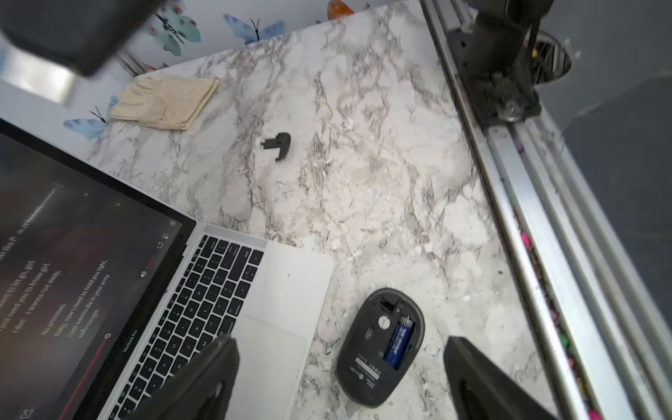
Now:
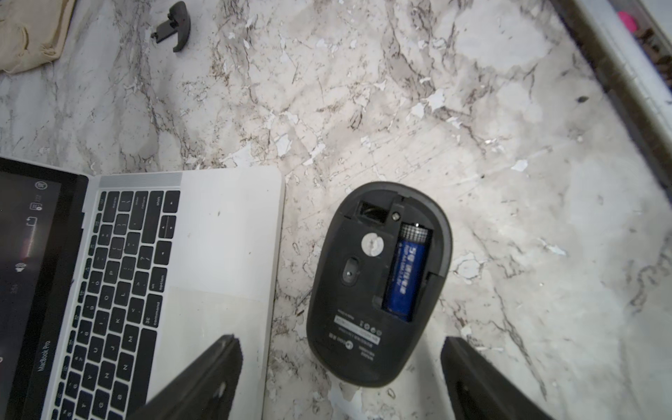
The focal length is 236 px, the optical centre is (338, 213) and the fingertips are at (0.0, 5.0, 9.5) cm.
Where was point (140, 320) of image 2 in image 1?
[215, 332]
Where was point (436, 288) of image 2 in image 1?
[412, 355]
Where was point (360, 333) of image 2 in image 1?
[368, 371]
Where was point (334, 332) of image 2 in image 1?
[354, 367]
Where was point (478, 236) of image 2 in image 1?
[440, 331]
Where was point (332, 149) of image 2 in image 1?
[366, 255]
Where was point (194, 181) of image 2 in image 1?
[275, 249]
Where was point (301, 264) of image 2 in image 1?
[334, 321]
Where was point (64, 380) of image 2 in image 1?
[141, 363]
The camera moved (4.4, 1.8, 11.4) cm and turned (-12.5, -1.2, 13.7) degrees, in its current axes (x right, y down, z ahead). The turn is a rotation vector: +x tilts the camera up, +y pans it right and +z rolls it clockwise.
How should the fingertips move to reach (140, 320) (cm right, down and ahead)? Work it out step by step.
In image 1: (215, 332)
Lens distortion: small
Corrected for the turn = (215, 332) rotated by (12.5, 1.2, -13.7) degrees = (254, 295)
Shift in x = 254 - 140 = 114 px
Pixels from centre = 254 - 338 = -84 px
Depth = (focal length × move right - pixels from centre × move ahead) / shift = (236 × 4.4 - (-84) × 11.4) / 114 = (1038.4 - (-957.6)) / 114 = 1996 / 114 = 17.5 cm
Right of the camera ≈ -14.7 cm
Down from the camera ≈ 7.4 cm
Offset = (right, down, depth) - fingertips = (-14.7, 7.4, 17.5) - (0.0, 5.0, 9.5) = (-14.7, 2.4, 8.0) cm
Would the fingertips close on that exact spot? no
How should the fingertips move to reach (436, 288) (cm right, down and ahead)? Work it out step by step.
In image 1: (412, 355)
Lens distortion: small, but non-square pixels can throw off triangulation
Estimated depth ≈ 10.4 cm
Right of the camera ≈ 4.3 cm
Down from the camera ≈ 3.1 cm
Offset = (right, down, depth) - fingertips = (4.3, 3.1, 10.4) - (0.0, 5.0, 9.5) = (4.3, -1.9, 0.9) cm
Would the fingertips close on that exact spot? no
